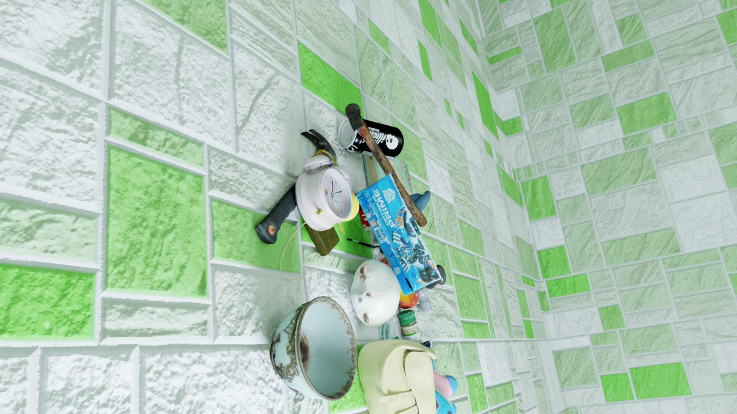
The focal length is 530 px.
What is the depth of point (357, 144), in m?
1.202
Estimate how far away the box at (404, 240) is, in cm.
112.6
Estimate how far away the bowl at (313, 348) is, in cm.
83.7
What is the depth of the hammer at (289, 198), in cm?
100.5
